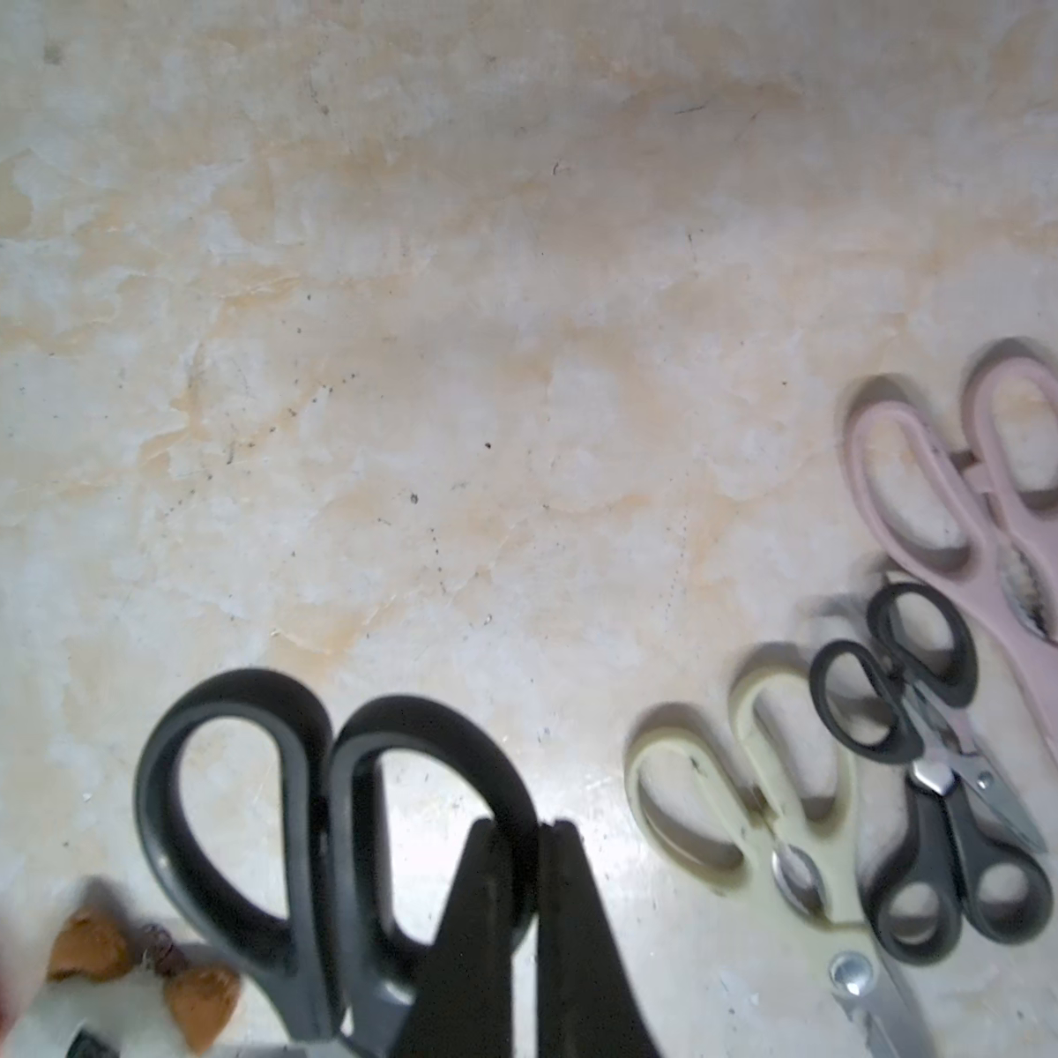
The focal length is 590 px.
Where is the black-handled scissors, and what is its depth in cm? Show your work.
Position in the image: (944, 857)
Edges: (880, 589), (966, 920)
Apparent size = sqrt((966 - 880)**2 + (920 - 589)**2) = 342 px
Actual size ~ 12.7 cm
Depth = focal length * actual size / apparent size = 590 * 12.7 / 342 = 21.9 cm
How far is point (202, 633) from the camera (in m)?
0.237
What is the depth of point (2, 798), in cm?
25.2
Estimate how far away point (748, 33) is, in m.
0.198
